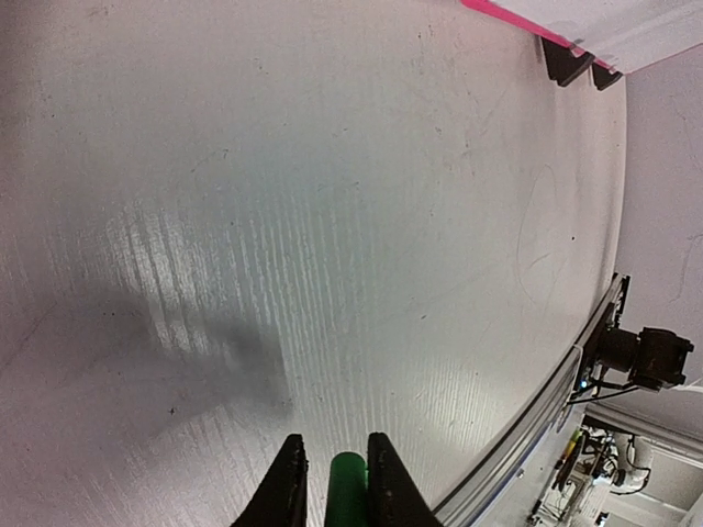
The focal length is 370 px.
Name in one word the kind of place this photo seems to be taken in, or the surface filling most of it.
Tabletop
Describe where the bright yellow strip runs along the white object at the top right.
The strip along the white object's edge is pink, not yellow.
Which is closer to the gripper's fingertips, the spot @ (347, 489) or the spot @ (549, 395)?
Closer one's the spot @ (347, 489).
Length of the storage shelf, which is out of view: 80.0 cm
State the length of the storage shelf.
80.0 cm
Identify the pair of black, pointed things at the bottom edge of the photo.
The gripper's fingers
